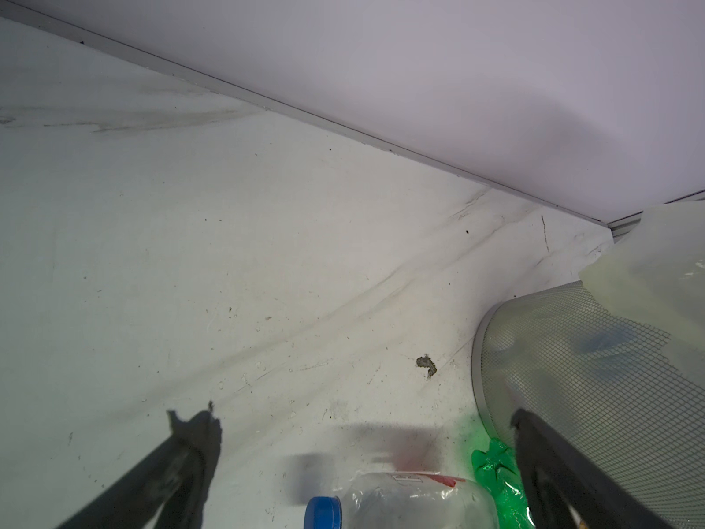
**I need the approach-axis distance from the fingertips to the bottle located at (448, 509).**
82 mm more.

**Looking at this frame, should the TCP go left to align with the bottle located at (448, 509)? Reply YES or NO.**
NO

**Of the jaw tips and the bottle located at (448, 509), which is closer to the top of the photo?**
The jaw tips are nearer the top of the photo than the bottle located at (448, 509).

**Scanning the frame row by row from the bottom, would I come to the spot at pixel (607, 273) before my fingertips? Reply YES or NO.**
NO.

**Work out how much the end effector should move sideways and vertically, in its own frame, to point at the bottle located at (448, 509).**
The gripper should go 71 mm right and 222 mm down.

